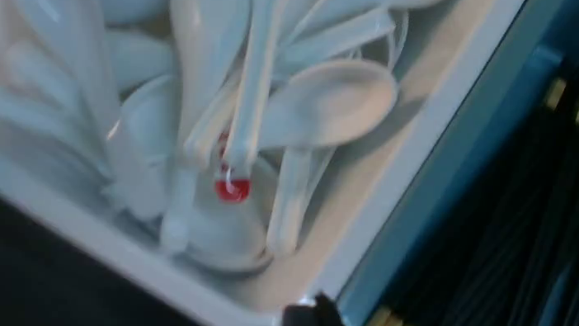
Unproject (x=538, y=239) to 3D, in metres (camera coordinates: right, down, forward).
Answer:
(0.139, 0.043, 0.435)

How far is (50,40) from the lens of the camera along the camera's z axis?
0.365m

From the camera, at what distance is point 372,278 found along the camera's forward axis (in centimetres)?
32.6

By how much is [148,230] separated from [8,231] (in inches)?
3.18

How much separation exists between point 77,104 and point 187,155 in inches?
2.38

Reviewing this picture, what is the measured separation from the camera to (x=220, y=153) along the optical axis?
0.375 m

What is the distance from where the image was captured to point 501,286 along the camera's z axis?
0.427m

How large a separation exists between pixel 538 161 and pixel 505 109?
36 mm

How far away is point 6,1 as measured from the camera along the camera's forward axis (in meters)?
0.354

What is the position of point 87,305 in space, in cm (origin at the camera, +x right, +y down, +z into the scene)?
(-10.7, 7.6, 39.1)

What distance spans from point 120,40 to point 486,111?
7.22 inches

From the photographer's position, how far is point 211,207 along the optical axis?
38.1 centimetres

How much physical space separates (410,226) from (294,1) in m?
0.127

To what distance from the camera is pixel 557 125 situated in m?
0.451

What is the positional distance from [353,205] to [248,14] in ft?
0.366

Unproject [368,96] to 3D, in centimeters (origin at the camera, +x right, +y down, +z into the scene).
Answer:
(3.7, -3.2, 36.3)

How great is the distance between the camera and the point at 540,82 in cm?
46.3

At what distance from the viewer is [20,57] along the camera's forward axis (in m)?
0.363
